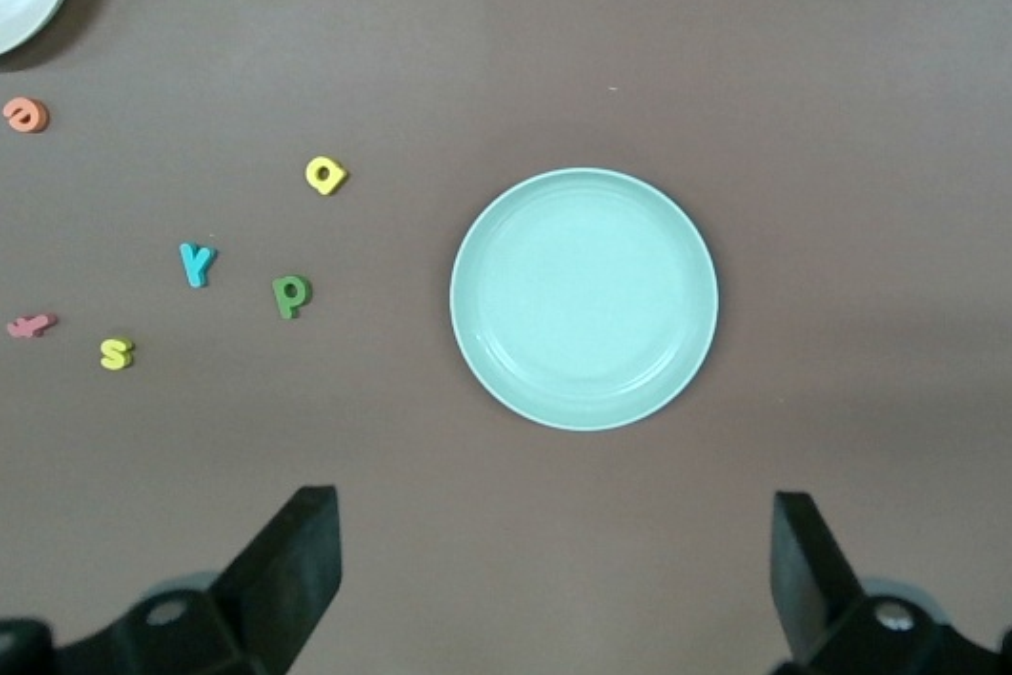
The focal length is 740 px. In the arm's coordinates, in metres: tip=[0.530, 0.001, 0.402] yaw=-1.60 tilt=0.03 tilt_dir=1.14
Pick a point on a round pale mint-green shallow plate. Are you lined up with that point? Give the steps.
Round pale mint-green shallow plate: pixel (582, 288)
Spot straight below the gripper: (607, 263)
Offset right in the image ≈ -0.019 m
Offset up in the image ≈ -0.020 m
Image right, in the arm's axes = (cos(yaw), sin(yaw)) = (cos(-1.60), sin(-1.60)) = (-0.029, -1.000)
Image up, in the arm's axes = (-sin(yaw), cos(yaw)) = (1.000, -0.029)
Move = offset right × image right + offset up × image up = -0.019 × (-0.029, -1.000) + (-0.020) × (1.000, -0.029) = (-0.019, 0.020) m
Goal = tip + move = (0.530, 0.001) + (-0.019, 0.020) = (0.511, 0.021) m
Length of the move = √((-0.019)² + 0.020²) = 0.028 m
Lined up (within 0.02 m)? 0.028 ≥ 0.02, so no
